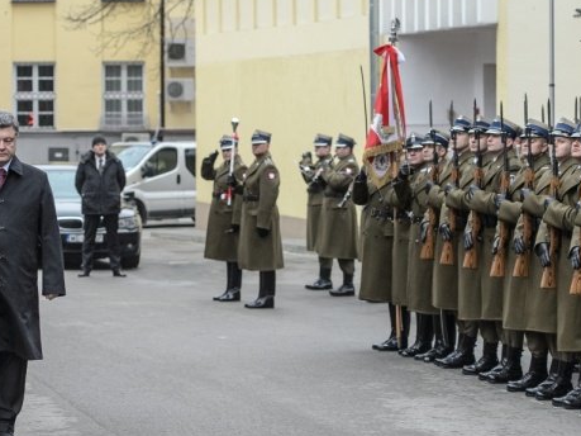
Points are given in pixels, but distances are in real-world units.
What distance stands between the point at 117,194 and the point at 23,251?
14382mm

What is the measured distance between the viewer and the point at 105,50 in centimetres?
5489

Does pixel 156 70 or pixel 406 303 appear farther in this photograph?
pixel 156 70

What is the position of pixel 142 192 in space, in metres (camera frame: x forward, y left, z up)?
(39.62, 3.17, 0.56)

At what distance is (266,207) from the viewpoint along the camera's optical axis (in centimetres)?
2039

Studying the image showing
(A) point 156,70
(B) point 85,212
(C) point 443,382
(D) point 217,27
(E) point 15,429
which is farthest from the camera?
(A) point 156,70

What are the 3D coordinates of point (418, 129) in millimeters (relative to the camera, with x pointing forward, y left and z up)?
(28913, -2011, 1385)

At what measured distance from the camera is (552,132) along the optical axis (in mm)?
13073

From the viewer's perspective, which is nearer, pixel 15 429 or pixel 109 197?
pixel 15 429

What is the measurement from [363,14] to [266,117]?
5297mm

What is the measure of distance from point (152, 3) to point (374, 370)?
39390mm

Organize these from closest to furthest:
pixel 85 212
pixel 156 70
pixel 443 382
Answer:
pixel 443 382
pixel 85 212
pixel 156 70

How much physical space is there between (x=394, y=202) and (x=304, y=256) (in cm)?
1428

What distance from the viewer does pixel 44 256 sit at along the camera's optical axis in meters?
11.2

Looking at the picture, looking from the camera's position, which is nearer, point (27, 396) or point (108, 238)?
point (27, 396)

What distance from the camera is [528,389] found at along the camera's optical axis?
43.4 feet

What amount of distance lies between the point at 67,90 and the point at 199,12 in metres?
14.7

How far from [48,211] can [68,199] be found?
16.0m

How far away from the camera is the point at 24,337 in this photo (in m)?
10.9

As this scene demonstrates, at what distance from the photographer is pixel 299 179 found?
111ft

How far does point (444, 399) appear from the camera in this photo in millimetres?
12959

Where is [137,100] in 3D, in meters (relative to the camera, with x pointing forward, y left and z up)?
(55.71, 4.61, 3.53)

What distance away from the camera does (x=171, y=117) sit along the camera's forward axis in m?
54.3
